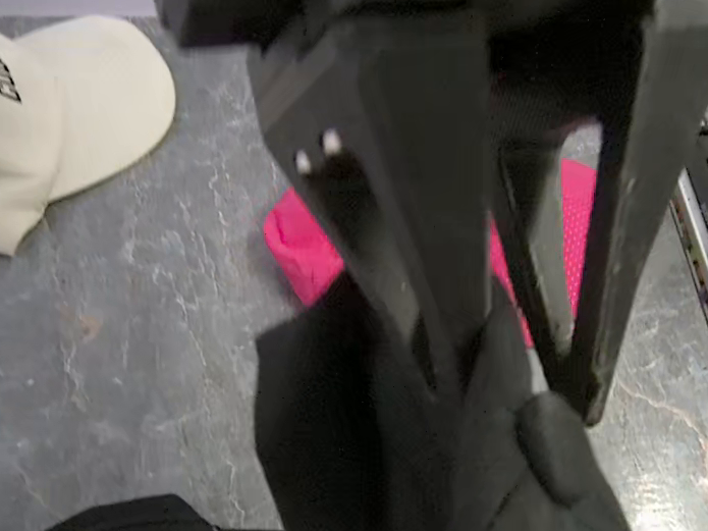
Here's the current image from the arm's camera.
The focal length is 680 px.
distance camera point column 18, row 342
Answer in millimeters.
approx. 455 mm

Report the depth value at point column 33, row 37. Answer in millimeters.
approx. 620 mm

Would you say point column 41, row 239 sits under 300 mm away from the camera?
no

What is the Euclidean distance between point column 40, row 395 and point column 208, row 421? Answer in millimeters.
approx. 99 mm

So how far away from us is point column 31, row 464 in this picture? Answer in millimeters.
approx. 402 mm

